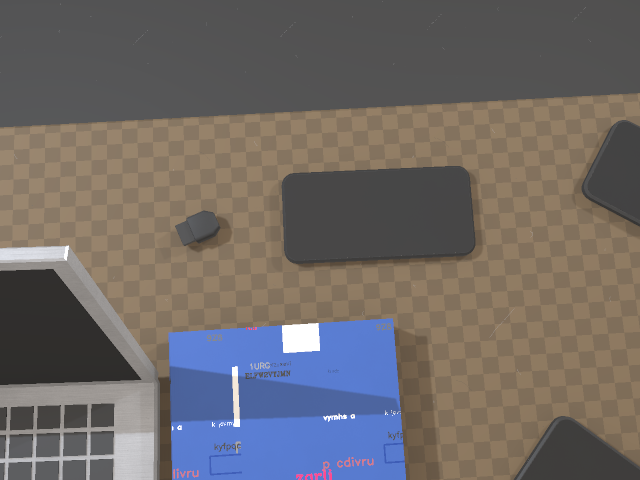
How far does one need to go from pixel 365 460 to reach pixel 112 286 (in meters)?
0.23

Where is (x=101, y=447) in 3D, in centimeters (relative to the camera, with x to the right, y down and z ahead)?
(-15.4, 14.6, 48.6)

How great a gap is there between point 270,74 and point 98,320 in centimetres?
111.4

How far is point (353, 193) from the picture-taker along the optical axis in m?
0.52

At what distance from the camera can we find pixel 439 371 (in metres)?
0.51

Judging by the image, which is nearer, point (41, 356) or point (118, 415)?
point (41, 356)

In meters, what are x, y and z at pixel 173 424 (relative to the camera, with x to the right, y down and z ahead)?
(-0.101, 0.127, 0.475)

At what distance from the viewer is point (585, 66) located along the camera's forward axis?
143.9 centimetres

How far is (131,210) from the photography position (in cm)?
53.0

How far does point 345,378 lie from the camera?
48.1 cm

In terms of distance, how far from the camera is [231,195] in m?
0.53

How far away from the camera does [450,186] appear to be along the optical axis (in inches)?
20.70

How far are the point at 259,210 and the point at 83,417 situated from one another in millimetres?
196

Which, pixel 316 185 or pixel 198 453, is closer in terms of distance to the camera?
pixel 198 453

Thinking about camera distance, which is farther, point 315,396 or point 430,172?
point 430,172

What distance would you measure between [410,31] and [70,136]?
1.05m

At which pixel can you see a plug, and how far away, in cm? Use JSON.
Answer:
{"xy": [198, 228], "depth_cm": 51.4}

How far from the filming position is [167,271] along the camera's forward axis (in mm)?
522
